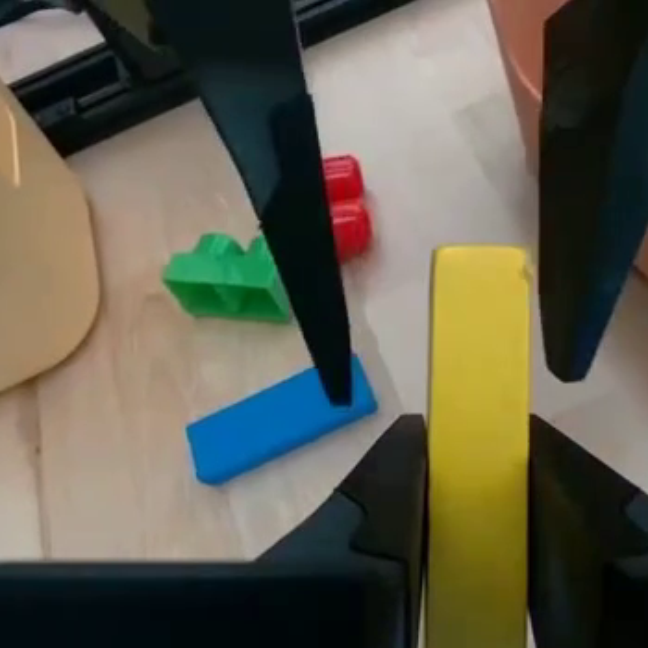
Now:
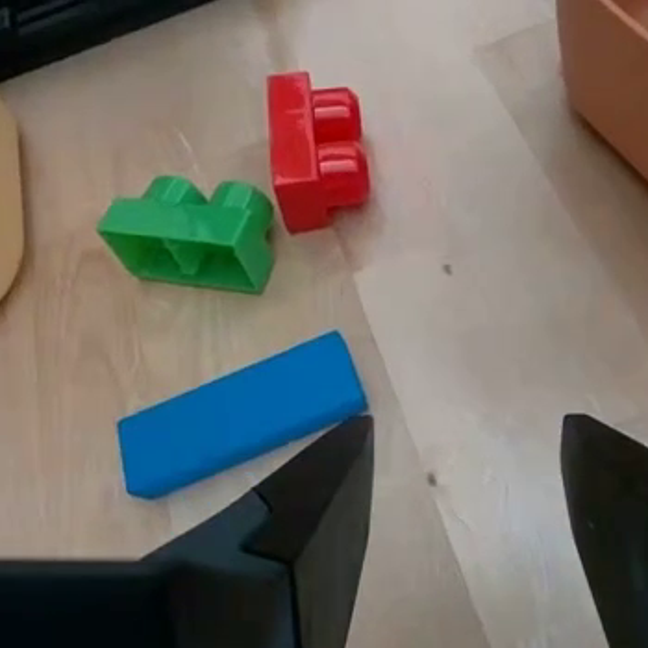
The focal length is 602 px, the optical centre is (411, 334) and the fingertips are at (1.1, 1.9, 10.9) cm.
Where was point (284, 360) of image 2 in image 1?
[312, 374]
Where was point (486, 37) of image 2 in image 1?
[458, 104]
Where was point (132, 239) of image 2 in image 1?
[188, 286]
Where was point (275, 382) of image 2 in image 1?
[306, 391]
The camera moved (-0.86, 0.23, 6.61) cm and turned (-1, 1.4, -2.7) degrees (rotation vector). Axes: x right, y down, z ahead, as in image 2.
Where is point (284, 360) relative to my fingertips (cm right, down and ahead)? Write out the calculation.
In image 1: (312, 374)
Lens distortion: small, but the shift is too small to rely on once the turn is undone
Depth ≈ 22.1 cm
Right of the camera = (x - centre x) · depth / focal length = (284 - 411) · 22.1 / 602 = -4.7 cm
Down from the camera = (y - centre y) · depth / focal length = (360 - 334) · 22.1 / 602 = 1.0 cm
Offset = (right, down, depth) - fingertips = (-4.7, 1.0, 22.1) - (1.1, 1.9, 10.9) = (-5.8, -0.9, 11.2) cm
Between the fingers? no
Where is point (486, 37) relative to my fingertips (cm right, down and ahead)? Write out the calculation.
In image 1: (458, 104)
Lens distortion: small
Corrected for the turn = (458, 104) rotated by (1, -1.4, 2.7) degrees = (455, 94)
Shift in y = 94 - 37 = 57 px
Pixels from centre = 94 - 334 = -240 px
Depth = (focal length · move down - pixels from centre · move ahead) / shift = (602 · 0.23 - (-240) · 6.61) / 57 = (138.46 - (-1586.4)) / 57 = 1724.86 / 57 = 30.3 cm
Right of the camera = (x - centre x) · depth / focal length = (486 - 411) · 30.3 / 602 = 3.8 cm
Down from the camera = (y - centre y) · depth / focal length = (37 - 334) · 30.3 / 602 = -14.9 cm
Offset = (right, down, depth) - fingertips = (3.8, -14.9, 30.3) - (1.1, 1.9, 10.9) = (2.7, -16.8, 19.4) cm
Between the fingers? no
